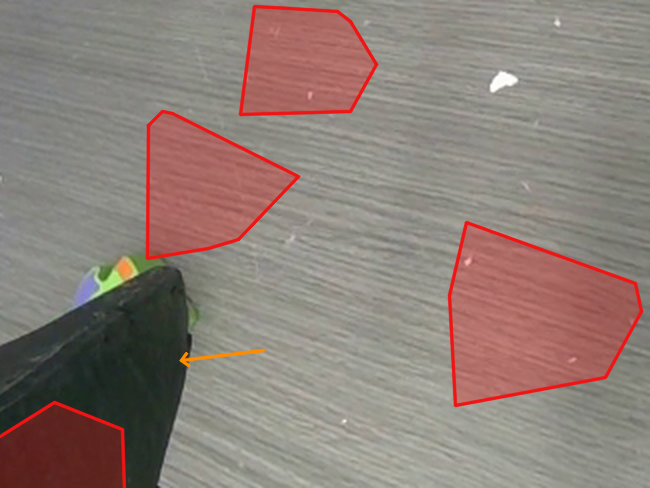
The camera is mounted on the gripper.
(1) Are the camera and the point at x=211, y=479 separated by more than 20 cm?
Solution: yes
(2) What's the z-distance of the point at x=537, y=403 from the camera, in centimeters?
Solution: The point at x=537, y=403 sits about 28.0 cm away.
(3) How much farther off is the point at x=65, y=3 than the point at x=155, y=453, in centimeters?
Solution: About 29.2 cm further away.
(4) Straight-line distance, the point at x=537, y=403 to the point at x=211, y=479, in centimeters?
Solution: That's roughly 14.7 cm.
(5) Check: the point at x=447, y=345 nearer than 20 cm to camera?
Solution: no
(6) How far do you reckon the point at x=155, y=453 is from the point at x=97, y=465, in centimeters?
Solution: approx 2.2 cm
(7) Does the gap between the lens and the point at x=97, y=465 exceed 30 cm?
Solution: no
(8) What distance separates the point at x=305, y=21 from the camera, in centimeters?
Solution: Somewhere near 34.3 cm.
